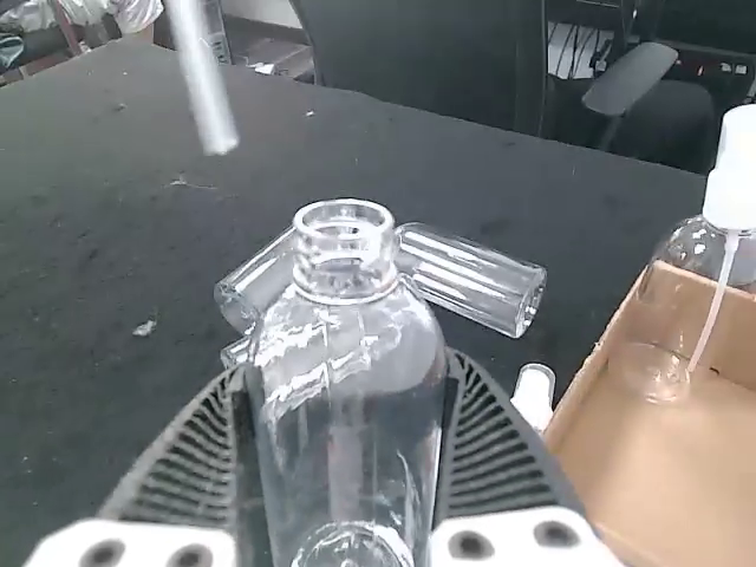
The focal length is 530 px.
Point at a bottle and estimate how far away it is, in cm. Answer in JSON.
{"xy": [347, 354], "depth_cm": 10.4}
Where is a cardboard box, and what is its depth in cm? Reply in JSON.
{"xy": [663, 475], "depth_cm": 22.7}
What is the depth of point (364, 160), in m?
0.41
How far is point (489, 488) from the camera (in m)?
0.09
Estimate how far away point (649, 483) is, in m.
0.23
